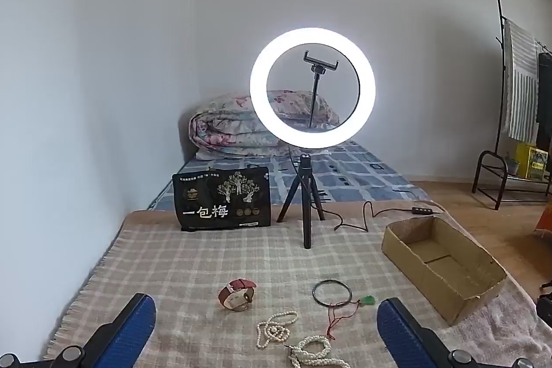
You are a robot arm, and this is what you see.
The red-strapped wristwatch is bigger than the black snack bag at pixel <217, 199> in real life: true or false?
false

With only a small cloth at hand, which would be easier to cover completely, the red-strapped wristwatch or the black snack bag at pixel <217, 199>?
the red-strapped wristwatch

